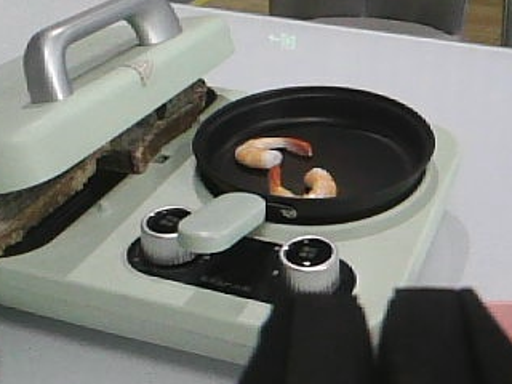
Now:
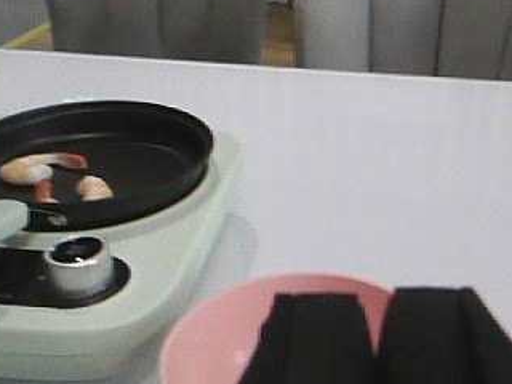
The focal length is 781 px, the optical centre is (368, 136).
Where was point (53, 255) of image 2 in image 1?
[288, 255]
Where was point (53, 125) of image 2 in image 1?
[283, 107]
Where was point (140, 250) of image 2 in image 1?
[364, 253]
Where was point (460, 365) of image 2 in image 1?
on the gripper
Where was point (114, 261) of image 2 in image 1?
[341, 264]
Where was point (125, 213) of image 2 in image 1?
[351, 212]
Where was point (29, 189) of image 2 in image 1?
[262, 173]
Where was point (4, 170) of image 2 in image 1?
[239, 152]
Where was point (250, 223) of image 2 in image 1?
[462, 221]
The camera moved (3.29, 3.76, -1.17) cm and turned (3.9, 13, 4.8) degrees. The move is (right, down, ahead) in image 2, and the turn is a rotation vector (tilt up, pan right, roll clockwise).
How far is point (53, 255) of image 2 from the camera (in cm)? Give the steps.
Same point in image 1: (288, 255)
Lens distortion: small
Without the rotation = (288, 255) rotated by (-3.9, -13, -4.8) degrees = (113, 332)
Shift in y = 332 - 255 = 77 px
Pixels from centre = 332 - 136 = 196 px
Depth = (focal length * move down - pixels from centre * move ahead) / shift = (781 * 3.76 - 196 * (-1.17)) / 77 = (2936.56 - (-229.32)) / 77 = 3165.88 / 77 = 41.1 cm
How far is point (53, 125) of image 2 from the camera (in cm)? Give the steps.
Same point in image 1: (283, 107)
Lens distortion: small
Without the rotation = (283, 107) rotated by (-3.9, -13, -4.8) degrees = (96, 176)
Shift in y = 176 - 125 = 51 px
Pixels from centre = 176 - 136 = 40 px
Depth = (focal length * move down - pixels from centre * move ahead) / shift = (781 * 3.76 - 40 * (-1.17)) / 51 = (2936.56 - (-46.8)) / 51 = 2983.36 / 51 = 58.5 cm
